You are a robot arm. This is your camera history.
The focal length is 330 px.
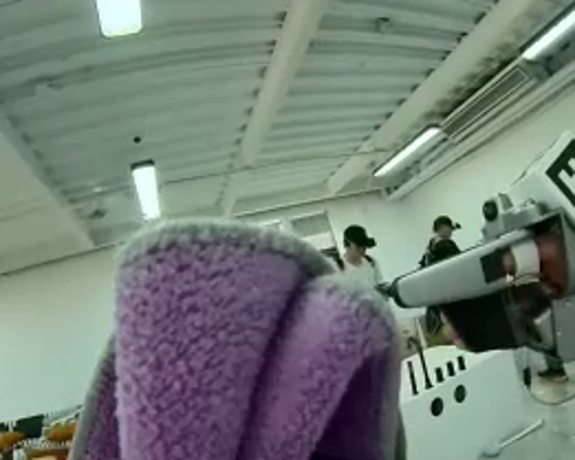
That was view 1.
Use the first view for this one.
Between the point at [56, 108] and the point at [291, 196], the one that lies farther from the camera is the point at [291, 196].
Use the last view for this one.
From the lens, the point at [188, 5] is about 1.7 meters away.
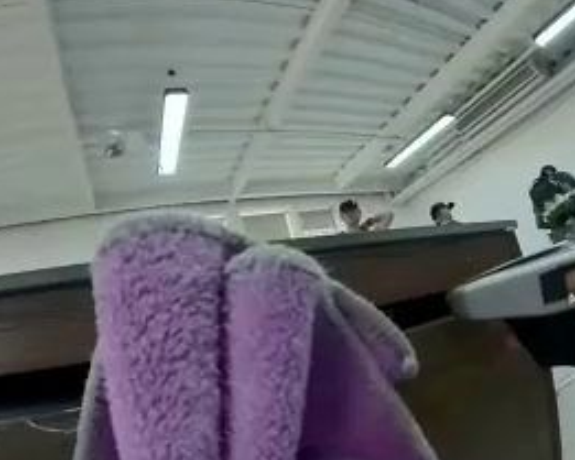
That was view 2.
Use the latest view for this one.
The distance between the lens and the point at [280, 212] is 5.2 meters.
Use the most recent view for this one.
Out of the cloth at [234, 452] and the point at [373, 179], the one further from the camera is the point at [373, 179].
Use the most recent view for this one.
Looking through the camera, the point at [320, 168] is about 5.1 meters away.
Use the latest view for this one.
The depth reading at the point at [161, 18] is 2.1 meters.
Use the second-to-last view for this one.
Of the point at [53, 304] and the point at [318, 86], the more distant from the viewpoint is the point at [53, 304].
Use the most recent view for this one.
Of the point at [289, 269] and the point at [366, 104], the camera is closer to the point at [289, 269].
